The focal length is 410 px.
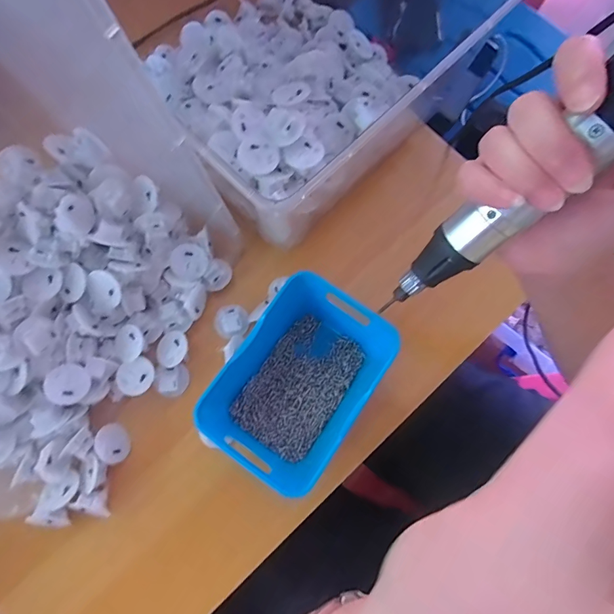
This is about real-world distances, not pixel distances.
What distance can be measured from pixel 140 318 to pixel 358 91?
295 millimetres

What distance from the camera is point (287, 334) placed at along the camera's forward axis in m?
0.386

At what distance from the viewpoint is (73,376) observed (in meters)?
0.342

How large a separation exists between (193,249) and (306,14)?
0.337 m

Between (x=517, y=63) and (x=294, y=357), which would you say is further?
(x=517, y=63)

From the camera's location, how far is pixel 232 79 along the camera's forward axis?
1.190 ft

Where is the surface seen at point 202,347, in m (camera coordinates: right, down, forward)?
(-0.101, 0.040, 0.396)

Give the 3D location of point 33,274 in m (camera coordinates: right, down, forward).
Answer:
(-0.226, -0.027, 0.337)

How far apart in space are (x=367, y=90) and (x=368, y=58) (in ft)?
0.285

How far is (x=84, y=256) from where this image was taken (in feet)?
1.172

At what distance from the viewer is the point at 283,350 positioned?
381 millimetres

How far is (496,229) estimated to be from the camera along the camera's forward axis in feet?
0.691

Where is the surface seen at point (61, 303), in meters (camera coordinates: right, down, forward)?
(-0.214, -0.003, 0.356)

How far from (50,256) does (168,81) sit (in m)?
0.209

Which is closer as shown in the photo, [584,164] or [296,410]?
[584,164]

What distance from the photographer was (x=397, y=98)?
0.425m

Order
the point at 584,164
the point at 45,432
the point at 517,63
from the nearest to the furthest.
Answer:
the point at 584,164 < the point at 45,432 < the point at 517,63

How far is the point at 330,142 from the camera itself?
37.0 centimetres

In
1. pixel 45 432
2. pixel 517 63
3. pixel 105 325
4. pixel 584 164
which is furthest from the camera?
pixel 517 63

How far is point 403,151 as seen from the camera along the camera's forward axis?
1.621 ft

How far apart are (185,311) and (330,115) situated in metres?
0.224

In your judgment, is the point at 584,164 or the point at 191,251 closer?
the point at 584,164

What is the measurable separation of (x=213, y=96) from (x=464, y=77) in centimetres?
38.2
